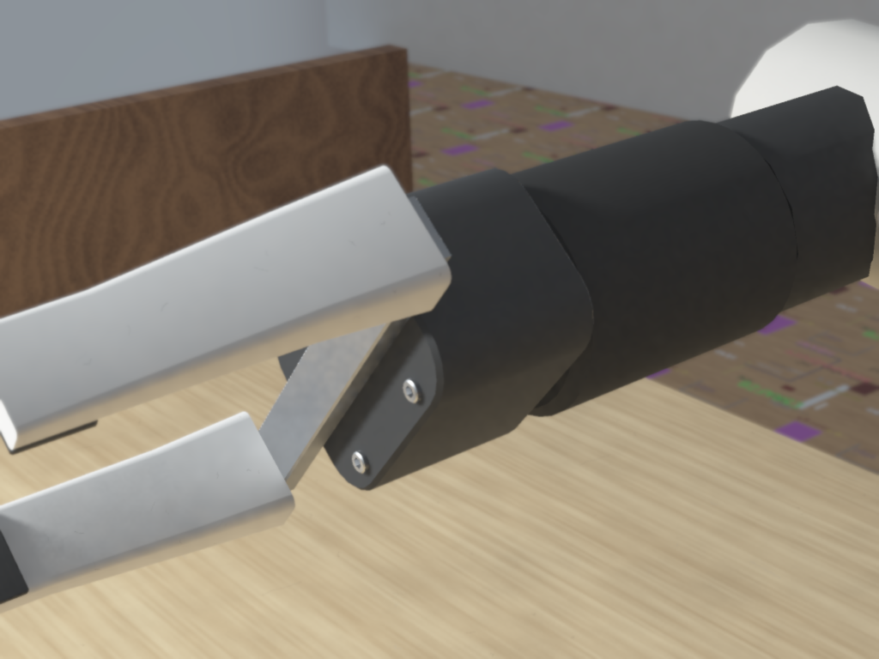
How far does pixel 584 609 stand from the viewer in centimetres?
71.6

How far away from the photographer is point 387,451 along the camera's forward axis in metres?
0.350

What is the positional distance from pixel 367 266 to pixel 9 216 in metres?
0.676

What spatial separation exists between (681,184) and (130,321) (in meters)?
0.148

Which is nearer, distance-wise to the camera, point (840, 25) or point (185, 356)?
point (185, 356)

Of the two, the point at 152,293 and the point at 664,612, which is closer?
the point at 152,293

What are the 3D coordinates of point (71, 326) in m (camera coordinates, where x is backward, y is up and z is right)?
(-0.276, 0.001, -0.062)

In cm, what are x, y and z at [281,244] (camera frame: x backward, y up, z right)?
(-29.2, 1.5, -2.8)

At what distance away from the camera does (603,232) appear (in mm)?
358

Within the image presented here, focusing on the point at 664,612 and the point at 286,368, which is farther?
the point at 664,612

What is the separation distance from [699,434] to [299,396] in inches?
21.36

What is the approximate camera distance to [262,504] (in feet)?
1.233

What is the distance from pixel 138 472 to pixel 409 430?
0.069 metres

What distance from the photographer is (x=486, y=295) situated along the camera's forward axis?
333mm

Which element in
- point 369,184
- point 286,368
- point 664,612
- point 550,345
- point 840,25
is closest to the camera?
point 369,184

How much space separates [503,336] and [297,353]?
6.0cm

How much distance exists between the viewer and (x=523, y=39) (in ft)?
15.203

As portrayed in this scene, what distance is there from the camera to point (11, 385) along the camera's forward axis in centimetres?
26.8

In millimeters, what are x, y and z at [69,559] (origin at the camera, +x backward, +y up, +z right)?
(-349, -49, -79)

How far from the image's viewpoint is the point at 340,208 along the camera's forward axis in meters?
0.298

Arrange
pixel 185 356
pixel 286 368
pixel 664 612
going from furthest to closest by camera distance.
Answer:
pixel 664 612 → pixel 286 368 → pixel 185 356

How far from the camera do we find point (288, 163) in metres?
1.036

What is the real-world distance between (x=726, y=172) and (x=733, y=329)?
0.038 meters
